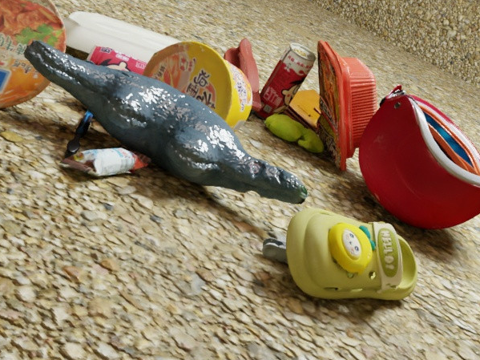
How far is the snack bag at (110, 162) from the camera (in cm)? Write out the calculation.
Edges: (62, 165), (149, 159)
Physical size across the view ≈ 9.5 cm
Size in pixels = √((149 - 62)² + (165 - 159)²) = 87 px
Focal length ≈ 740 px
Depth = focal length × physical size / size in pixels = 740 × 9.5 / 87 = 80.8 cm
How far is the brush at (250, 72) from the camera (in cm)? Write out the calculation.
Edges: (228, 49), (261, 108)
Physical size across the view ≈ 11.4 cm
Size in pixels = √((261 - 228)² + (108 - 49)²) = 68 px
Depth = focal length × physical size / size in pixels = 740 × 11.4 / 68 = 124.1 cm
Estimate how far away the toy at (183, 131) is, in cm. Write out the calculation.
Edges: (26, 49), (301, 202)
Physical size across the view ≈ 37.1 cm
Size in pixels = √((301 - 26)² + (202 - 49)²) = 315 px
Depth = focal length × physical size / size in pixels = 740 × 37.1 / 315 = 87.2 cm
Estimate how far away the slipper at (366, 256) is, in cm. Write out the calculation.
Edges: (285, 255), (414, 255)
Physical size across the view ≈ 13.2 cm
Size in pixels = 414 - 285 = 129 px
Depth = focal length × physical size / size in pixels = 740 × 13.2 / 129 = 75.7 cm
